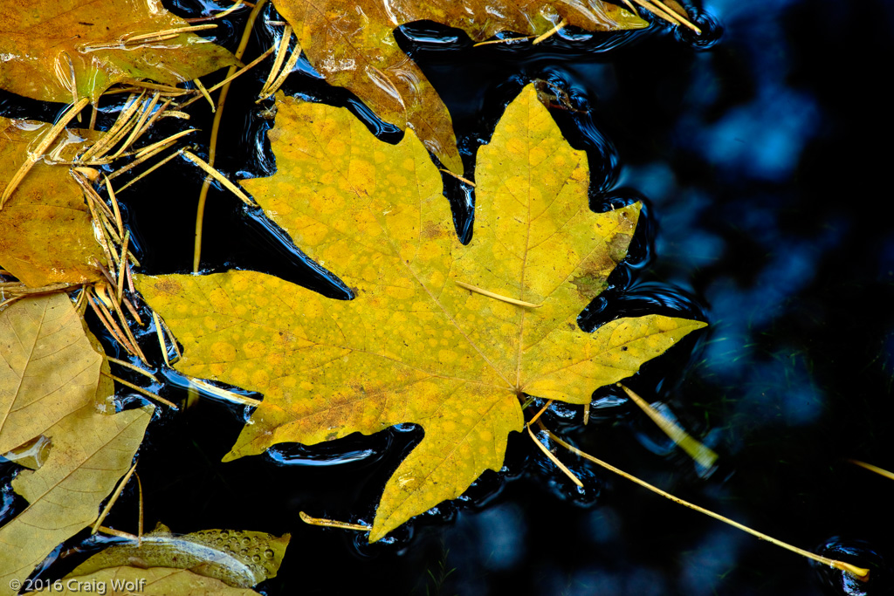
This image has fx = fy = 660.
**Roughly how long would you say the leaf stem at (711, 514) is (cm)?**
My estimate is 14.1 centimeters.

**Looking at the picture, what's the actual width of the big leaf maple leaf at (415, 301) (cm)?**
I'd say 18.4 centimeters.

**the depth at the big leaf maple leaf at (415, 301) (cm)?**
About 23.2 centimeters.

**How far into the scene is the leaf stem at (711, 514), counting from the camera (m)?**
It's about 0.258 meters away.

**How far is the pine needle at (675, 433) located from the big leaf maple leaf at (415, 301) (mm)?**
About 121 millimeters apart.

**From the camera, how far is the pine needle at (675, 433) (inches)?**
Somewhere near 10.5 inches.

